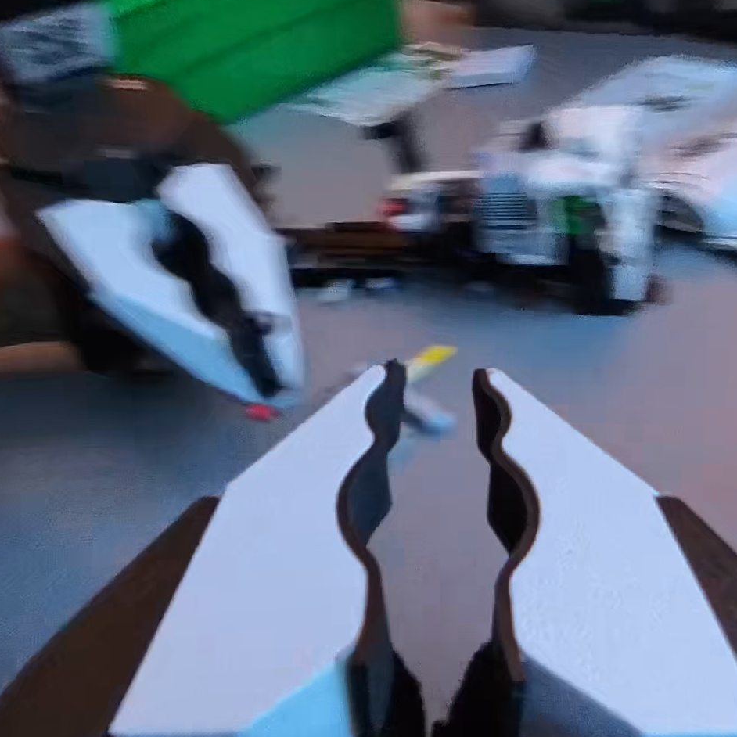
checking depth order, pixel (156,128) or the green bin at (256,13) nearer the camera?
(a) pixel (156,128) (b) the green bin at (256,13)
a

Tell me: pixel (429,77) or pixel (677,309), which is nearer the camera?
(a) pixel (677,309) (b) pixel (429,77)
a

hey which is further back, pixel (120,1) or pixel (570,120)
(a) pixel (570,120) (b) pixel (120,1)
b

